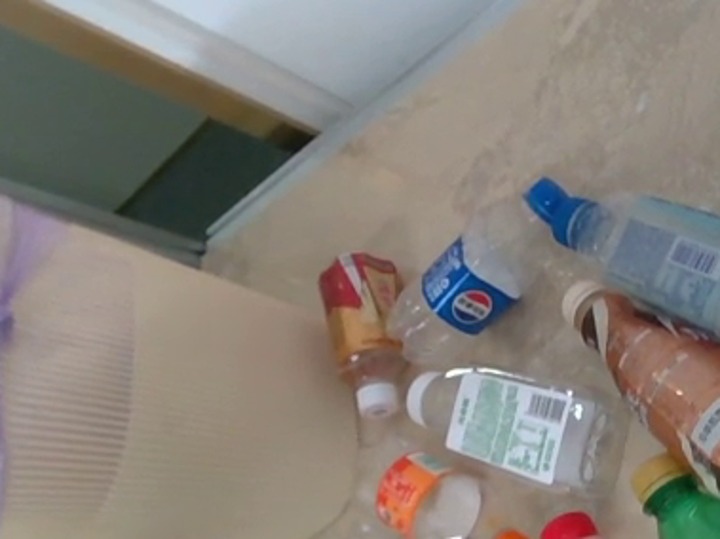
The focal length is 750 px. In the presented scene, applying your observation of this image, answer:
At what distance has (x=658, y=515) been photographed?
1.154 feet

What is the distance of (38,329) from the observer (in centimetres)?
48.6

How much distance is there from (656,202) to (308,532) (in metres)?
0.39

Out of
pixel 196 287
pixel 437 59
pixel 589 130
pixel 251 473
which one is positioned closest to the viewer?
pixel 589 130

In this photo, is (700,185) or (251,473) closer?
(700,185)

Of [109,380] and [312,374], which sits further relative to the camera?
[312,374]

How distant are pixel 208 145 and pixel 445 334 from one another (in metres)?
2.91

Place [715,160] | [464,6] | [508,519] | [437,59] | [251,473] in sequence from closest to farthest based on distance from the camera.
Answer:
[715,160] < [508,519] < [251,473] < [437,59] < [464,6]

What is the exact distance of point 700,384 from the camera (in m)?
0.33

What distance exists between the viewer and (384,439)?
59.6cm

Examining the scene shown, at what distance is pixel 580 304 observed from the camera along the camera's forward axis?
0.44 meters

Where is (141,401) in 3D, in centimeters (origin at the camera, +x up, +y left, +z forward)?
(-8.8, 14.3, 50.9)

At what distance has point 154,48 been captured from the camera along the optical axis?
2.668 ft

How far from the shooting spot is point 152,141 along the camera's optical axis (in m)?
3.37

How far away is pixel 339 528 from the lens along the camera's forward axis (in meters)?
0.61

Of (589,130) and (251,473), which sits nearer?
(589,130)

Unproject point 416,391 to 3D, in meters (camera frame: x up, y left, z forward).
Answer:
(-0.086, -0.040, 0.518)

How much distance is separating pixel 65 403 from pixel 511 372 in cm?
28.6

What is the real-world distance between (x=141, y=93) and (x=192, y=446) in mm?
2791

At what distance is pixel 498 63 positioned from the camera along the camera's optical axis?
0.61 meters

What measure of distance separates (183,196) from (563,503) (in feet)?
10.17

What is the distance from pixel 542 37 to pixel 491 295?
221 mm

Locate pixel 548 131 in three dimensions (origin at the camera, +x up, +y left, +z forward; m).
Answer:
(0.101, -0.139, 0.546)
